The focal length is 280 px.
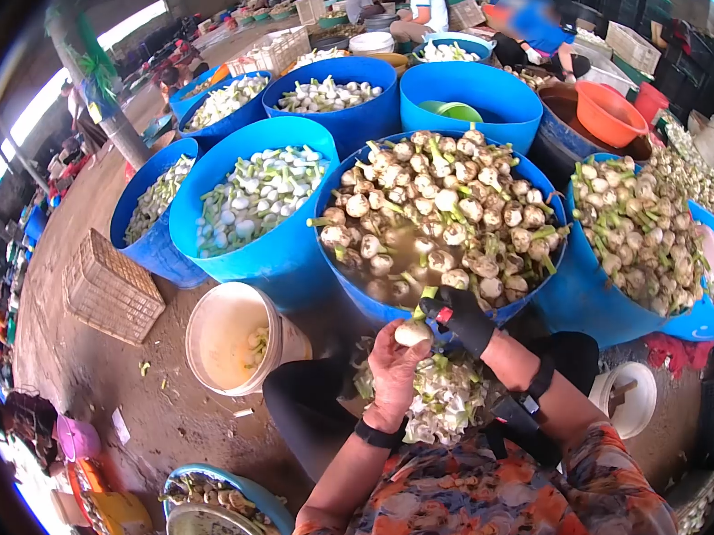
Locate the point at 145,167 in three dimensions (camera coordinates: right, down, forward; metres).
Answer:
(-1.041, -0.476, 1.009)

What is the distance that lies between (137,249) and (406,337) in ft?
3.010

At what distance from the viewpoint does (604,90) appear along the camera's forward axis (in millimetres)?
631

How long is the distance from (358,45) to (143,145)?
1.462 metres

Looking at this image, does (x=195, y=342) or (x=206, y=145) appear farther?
(x=206, y=145)

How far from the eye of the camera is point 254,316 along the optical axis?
2.909 ft

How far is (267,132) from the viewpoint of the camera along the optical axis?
906mm

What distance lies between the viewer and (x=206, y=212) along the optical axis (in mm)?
853

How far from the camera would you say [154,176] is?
3.334 ft

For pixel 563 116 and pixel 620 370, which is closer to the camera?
pixel 620 370

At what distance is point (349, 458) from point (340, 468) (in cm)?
1.9

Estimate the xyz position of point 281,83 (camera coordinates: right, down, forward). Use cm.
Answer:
(-37.8, -85.2, 106.9)

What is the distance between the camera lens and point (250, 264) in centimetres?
64.8

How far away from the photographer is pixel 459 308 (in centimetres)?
33.9

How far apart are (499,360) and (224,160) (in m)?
1.036

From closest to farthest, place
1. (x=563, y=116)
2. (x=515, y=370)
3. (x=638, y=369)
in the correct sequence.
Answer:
(x=515, y=370) → (x=638, y=369) → (x=563, y=116)

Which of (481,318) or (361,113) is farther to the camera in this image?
(361,113)

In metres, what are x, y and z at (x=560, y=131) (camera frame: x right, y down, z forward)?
(0.686, -0.480, 0.689)

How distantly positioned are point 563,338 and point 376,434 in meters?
0.406

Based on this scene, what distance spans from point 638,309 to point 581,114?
81.7cm

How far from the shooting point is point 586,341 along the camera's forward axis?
38.4cm

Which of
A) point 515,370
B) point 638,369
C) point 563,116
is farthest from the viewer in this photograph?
point 563,116

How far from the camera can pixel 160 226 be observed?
0.773 meters
